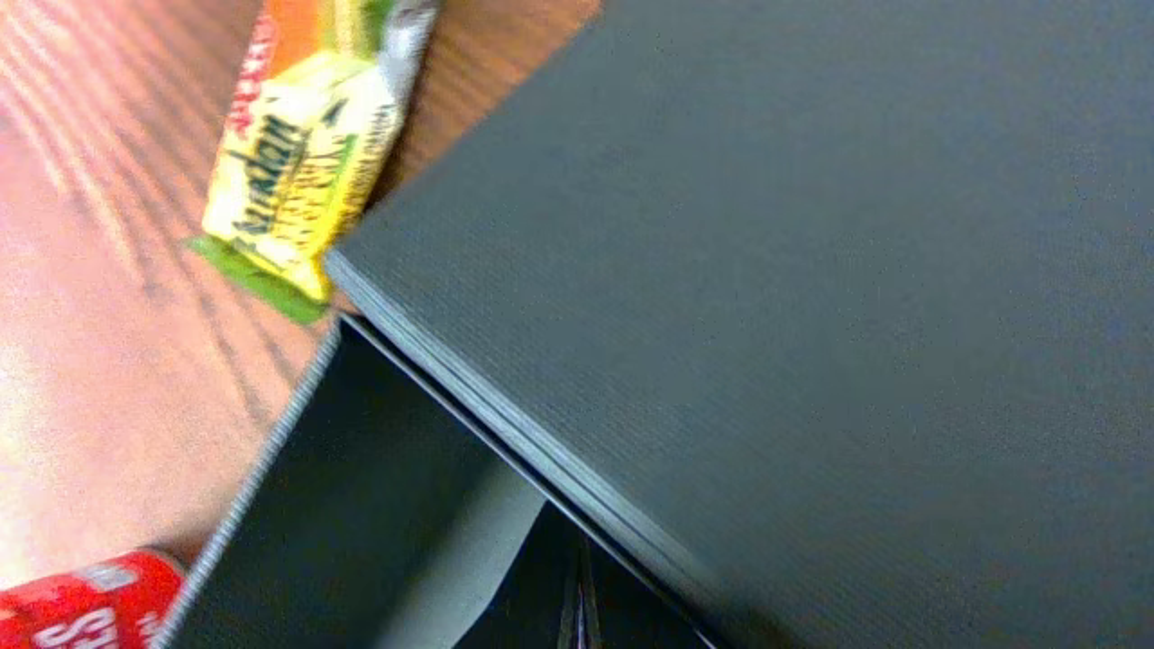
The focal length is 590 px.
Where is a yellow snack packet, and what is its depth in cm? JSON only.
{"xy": [321, 89], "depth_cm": 15.7}
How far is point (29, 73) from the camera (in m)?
0.254
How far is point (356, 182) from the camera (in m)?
0.163
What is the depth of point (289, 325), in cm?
18.7
